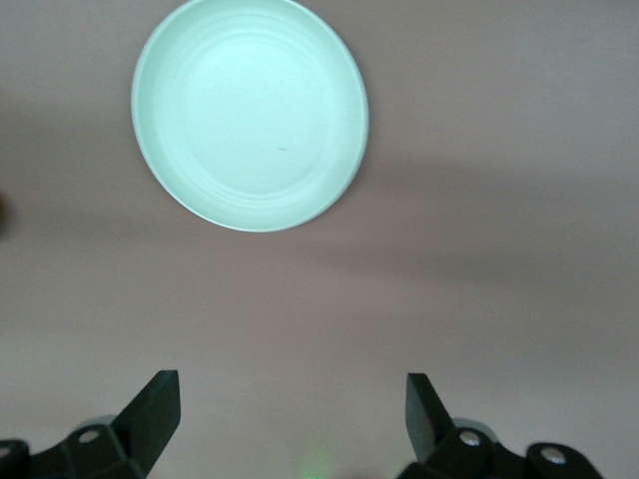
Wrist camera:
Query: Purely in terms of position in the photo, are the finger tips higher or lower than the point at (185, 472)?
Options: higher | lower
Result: higher
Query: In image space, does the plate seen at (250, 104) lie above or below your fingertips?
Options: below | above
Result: above
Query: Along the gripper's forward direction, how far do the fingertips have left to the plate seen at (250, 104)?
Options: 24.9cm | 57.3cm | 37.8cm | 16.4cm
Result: 24.9cm
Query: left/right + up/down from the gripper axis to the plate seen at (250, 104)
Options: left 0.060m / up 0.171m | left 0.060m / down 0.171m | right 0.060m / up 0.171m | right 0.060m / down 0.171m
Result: left 0.060m / up 0.171m
